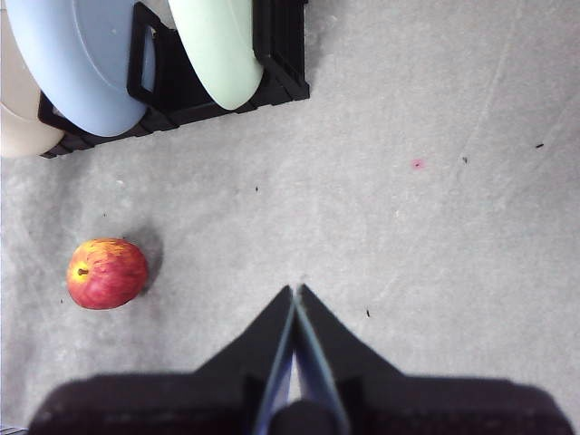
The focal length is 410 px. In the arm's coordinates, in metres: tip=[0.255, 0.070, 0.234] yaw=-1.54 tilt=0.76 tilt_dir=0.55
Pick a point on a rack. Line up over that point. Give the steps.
Rack: pixel (280, 55)
Spot straight below the gripper: (413, 317)
Error right in the image ≈ -0.085 m
Error up in the image ≈ 0.218 m
Image right, in the arm's axes = (cos(yaw), sin(yaw)) = (cos(-1.54), sin(-1.54)) = (0.031, -1.000)
Image up, in the arm's axes = (-sin(yaw), cos(yaw)) = (1.000, 0.031)
Move = error right × image right + error up × image up = -0.085 × (0.031, -1.000) + 0.218 × (1.000, 0.031) = (0.215, 0.092) m
New position = tip + move = (0.255, 0.070) + (0.215, 0.092) = (0.470, 0.162) m
Length of the move = √(0.215² + 0.092²) = 0.234 m
Lined up before moving (within 0.02 m)? 0.234 ≥ 0.02, so no
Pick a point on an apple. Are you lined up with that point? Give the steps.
Apple: pixel (108, 273)
Spot straight below the gripper: (413, 317)
Error right in the image ≈ -0.283 m
Error up in the image ≈ 0.042 m
Image right, in the arm's axes = (cos(yaw), sin(yaw)) = (cos(-1.54), sin(-1.54)) = (0.031, -1.000)
Image up, in the arm's axes = (-sin(yaw), cos(yaw)) = (1.000, 0.031)
Move = error right × image right + error up × image up = -0.283 × (0.031, -1.000) + 0.042 × (1.000, 0.031) = (0.033, 0.284) m
New position = tip + move = (0.255, 0.070) + (0.033, 0.284) = (0.288, 0.354) m
Length of the move = √(0.033² + 0.284²) = 0.286 m
Lined up (within 0.02 m)? 0.286 ≥ 0.02, so no
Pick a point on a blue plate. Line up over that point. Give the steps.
Blue plate: pixel (77, 64)
Spot straight below the gripper: (413, 317)
Error right in the image ≈ -0.240 m
Error up in the image ≈ 0.204 m
Image right, in the arm's axes = (cos(yaw), sin(yaw)) = (cos(-1.54), sin(-1.54)) = (0.031, -1.000)
Image up, in the arm's axes = (-sin(yaw), cos(yaw)) = (1.000, 0.031)
Move = error right × image right + error up × image up = -0.240 × (0.031, -1.000) + 0.204 × (1.000, 0.031) = (0.197, 0.246) m
New position = tip + move = (0.255, 0.070) + (0.197, 0.246) = (0.452, 0.316) m
Length of the move = √(0.197² + 0.246²) = 0.315 m
Lined up before moving (within 0.02 m)? 0.315 ≥ 0.02, so no
